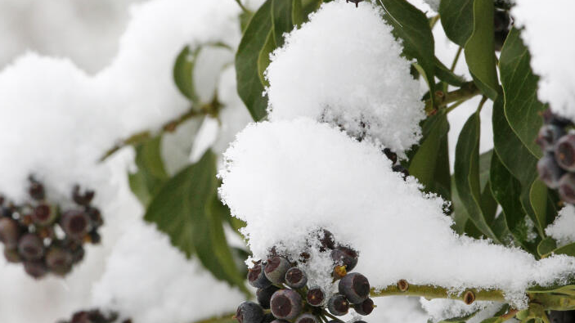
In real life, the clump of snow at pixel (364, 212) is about 0.088m long.
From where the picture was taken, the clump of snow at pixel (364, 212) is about 0.424m away.
